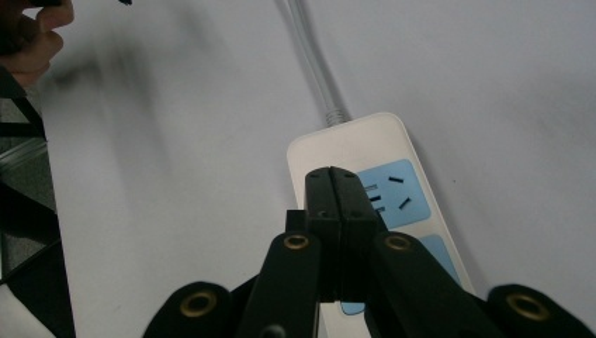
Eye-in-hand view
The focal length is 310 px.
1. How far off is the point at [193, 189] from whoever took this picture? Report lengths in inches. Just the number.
8.8
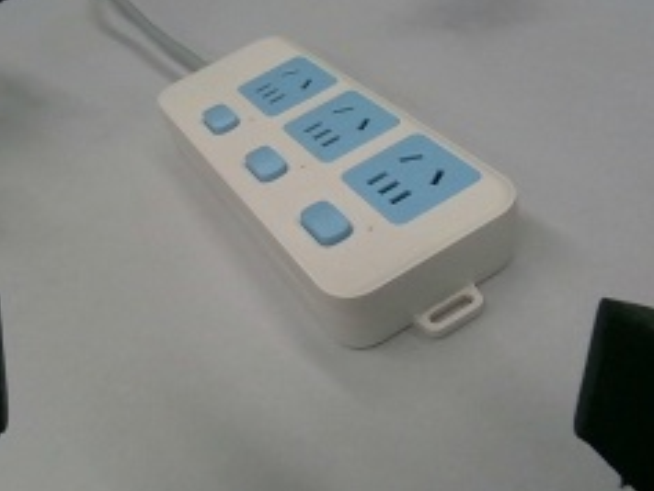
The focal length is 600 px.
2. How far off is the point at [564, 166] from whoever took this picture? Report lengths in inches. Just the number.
9.5
